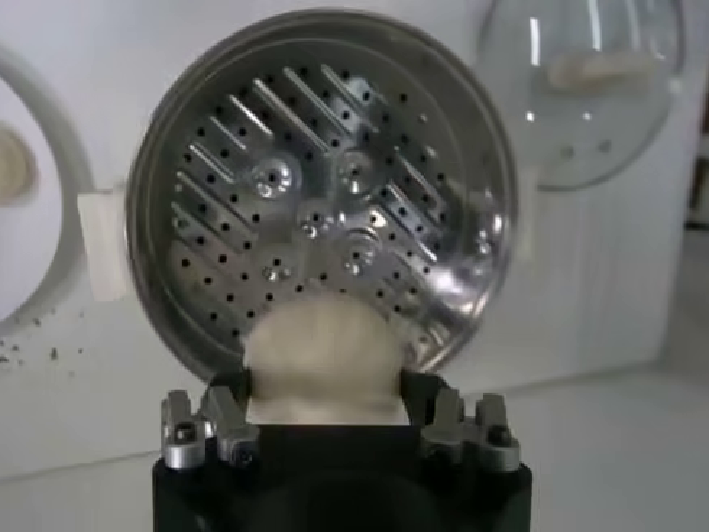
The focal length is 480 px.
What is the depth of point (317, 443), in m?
0.157
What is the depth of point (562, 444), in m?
0.571
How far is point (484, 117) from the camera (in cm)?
35.0
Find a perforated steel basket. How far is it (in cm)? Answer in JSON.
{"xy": [321, 172], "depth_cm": 39.8}
